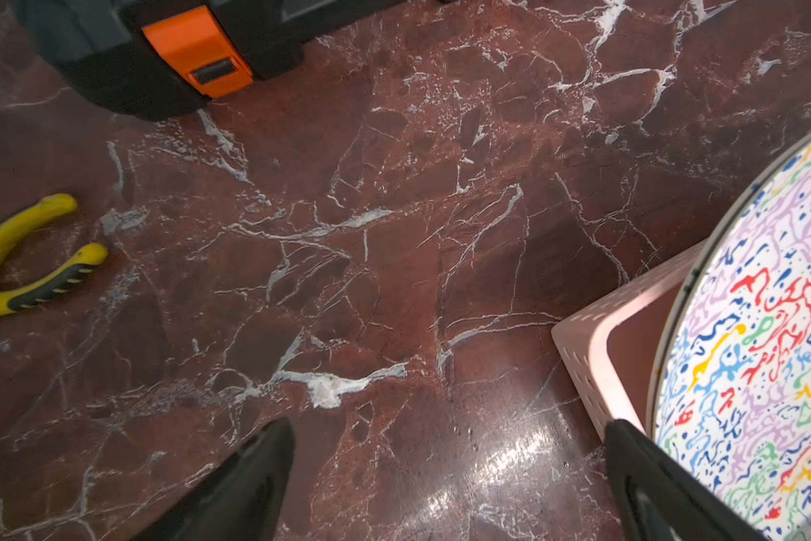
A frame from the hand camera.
do i go right to grab the plate at (782, 406)?
yep
The plate at (782, 406): how far in front of the fingers, along the direction the hand points (metres)? Roughly is fine.
~0.07 m
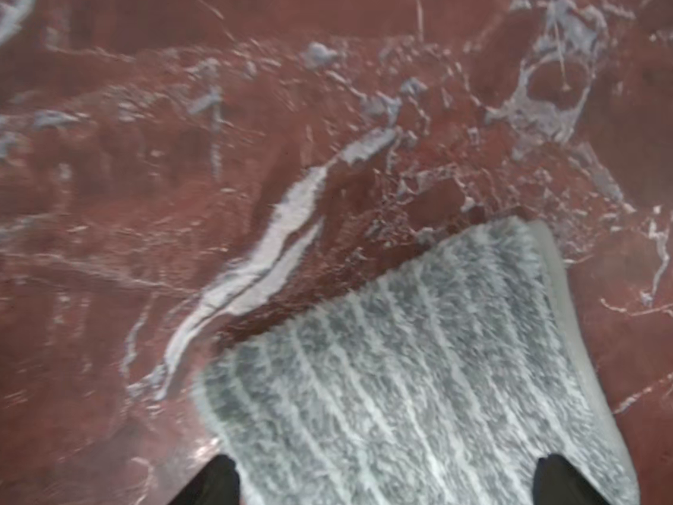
The grey fluffy cloth at (385, 414): how far in front of the fingers, along the direction the hand points (metres)? Roughly is fine.
~0.04 m
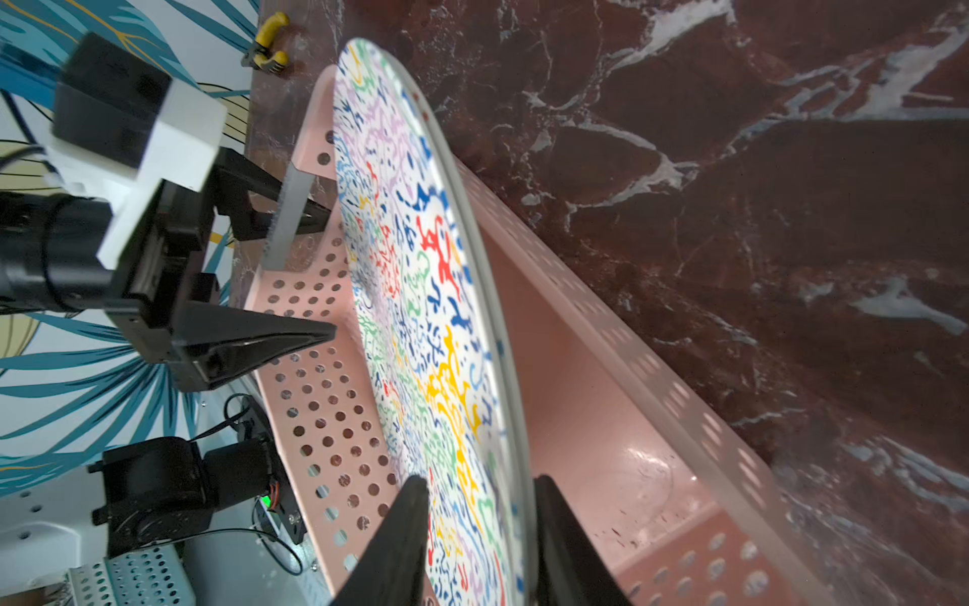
The pink perforated basket at (667, 489): how far in front of the fingers, along the direction the hand points (metres)? Roughly is fine.
~0.05 m
